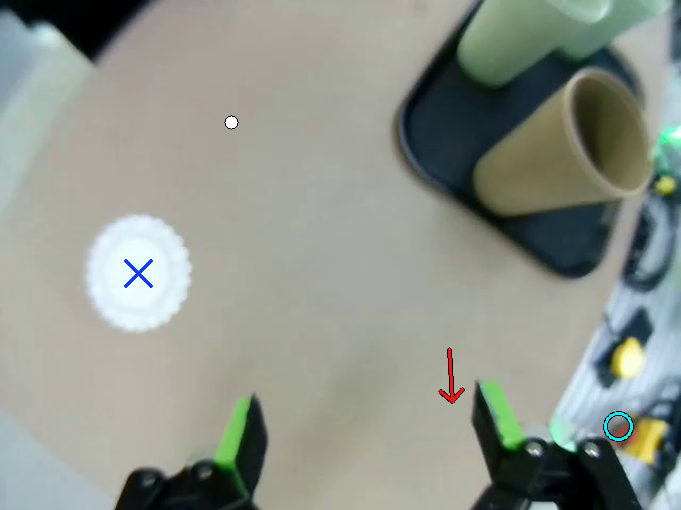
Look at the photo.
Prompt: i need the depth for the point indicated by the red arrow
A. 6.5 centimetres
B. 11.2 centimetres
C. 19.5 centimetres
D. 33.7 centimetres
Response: D

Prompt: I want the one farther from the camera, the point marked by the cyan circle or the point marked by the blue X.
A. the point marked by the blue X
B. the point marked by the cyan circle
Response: B

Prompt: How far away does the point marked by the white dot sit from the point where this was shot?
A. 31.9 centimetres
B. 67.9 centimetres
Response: A

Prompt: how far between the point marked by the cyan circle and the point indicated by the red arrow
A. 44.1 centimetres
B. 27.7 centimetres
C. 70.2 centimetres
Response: A

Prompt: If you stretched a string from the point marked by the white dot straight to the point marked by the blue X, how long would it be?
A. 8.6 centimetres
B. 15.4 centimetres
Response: B

